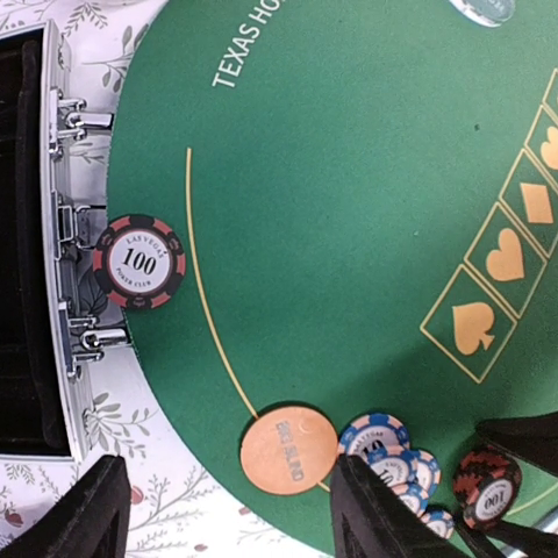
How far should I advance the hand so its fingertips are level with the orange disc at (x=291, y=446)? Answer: Around 6 cm
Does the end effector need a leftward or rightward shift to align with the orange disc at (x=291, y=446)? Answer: Right
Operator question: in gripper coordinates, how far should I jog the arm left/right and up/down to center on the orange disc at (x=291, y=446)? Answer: Right by 3 cm, down by 7 cm
